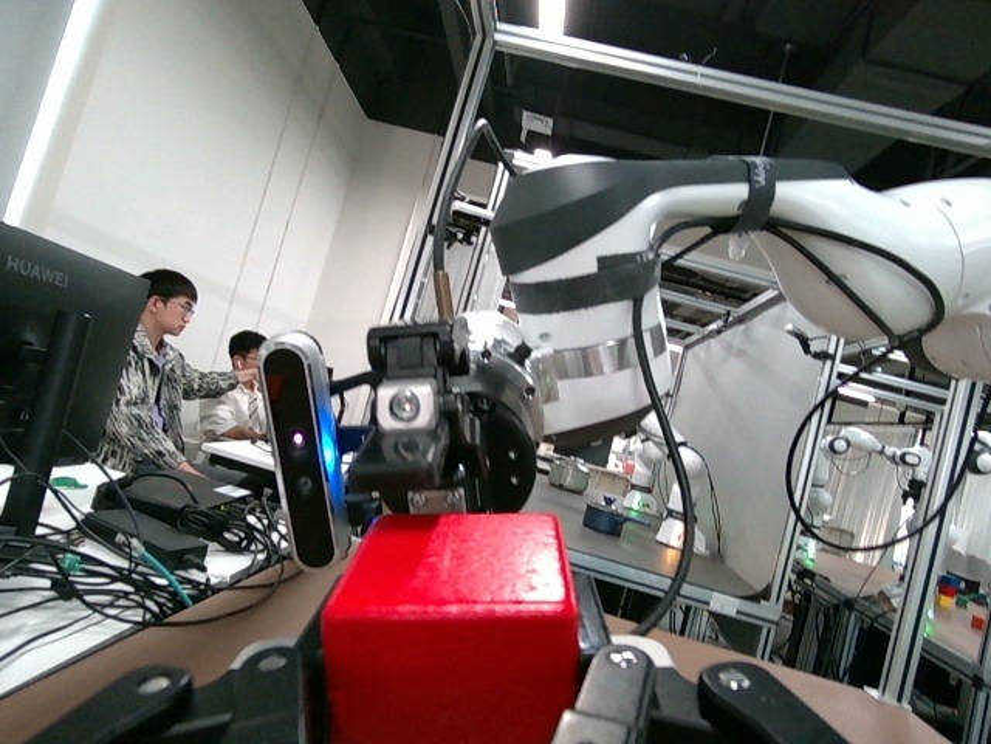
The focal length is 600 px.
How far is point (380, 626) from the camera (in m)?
0.11
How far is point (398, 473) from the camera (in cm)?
15.9
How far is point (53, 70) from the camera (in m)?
2.21
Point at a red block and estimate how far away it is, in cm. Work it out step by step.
Position in the image: (449, 619)
Edges: (322, 629), (576, 629)
Size in pixels = 576 − 322 = 254 px
Real size ≈ 4.8 cm
Depth = focal length × real size / size in pixels = 600 × 4.8 / 254 = 11.3 cm
